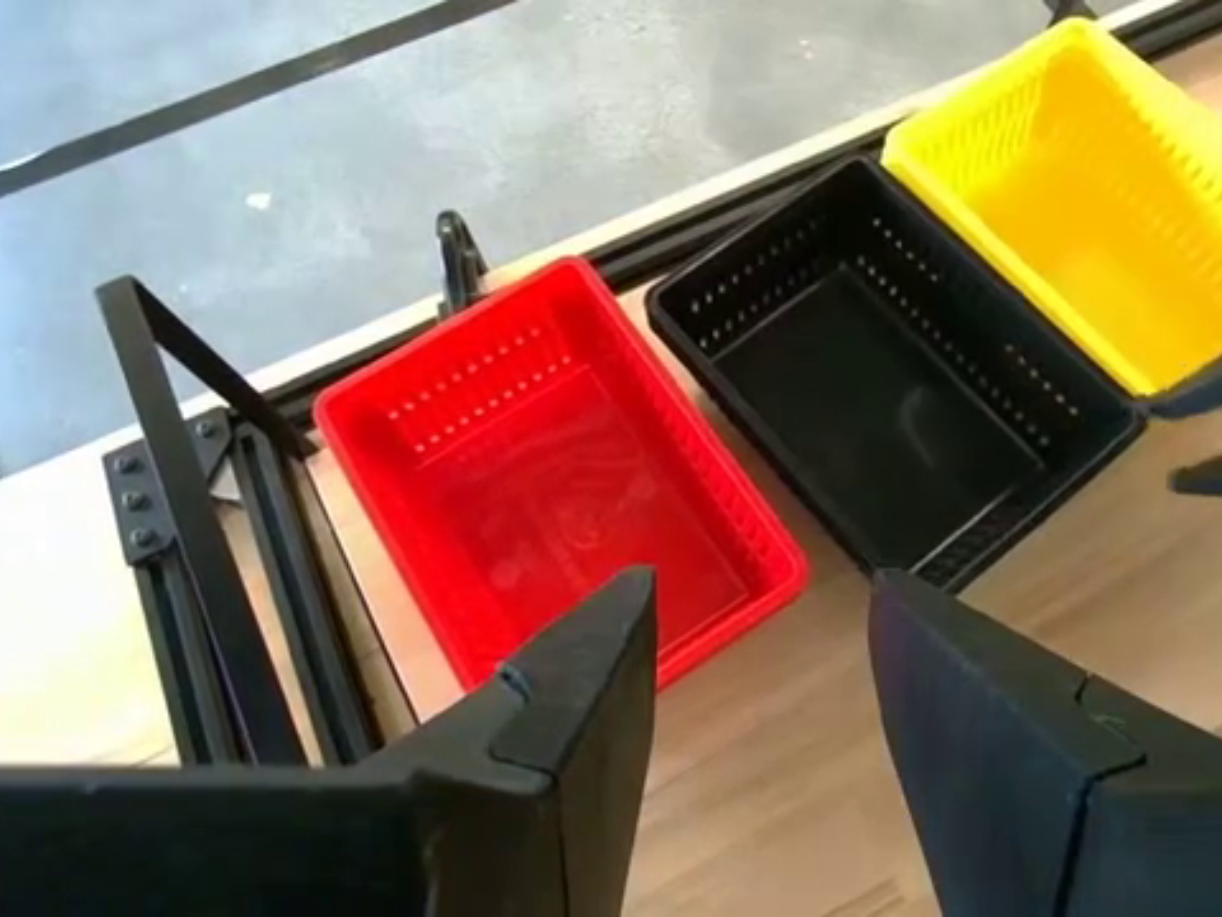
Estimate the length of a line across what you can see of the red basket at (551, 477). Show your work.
True size ≈ 11.8 cm
Opposite edges: (407, 588), (703, 418)
Size in pixels = √((703 - 407)² + (588 - 418)²) = 341 px
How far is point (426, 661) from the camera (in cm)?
37.0
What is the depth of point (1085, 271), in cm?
38.6
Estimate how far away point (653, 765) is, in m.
0.353
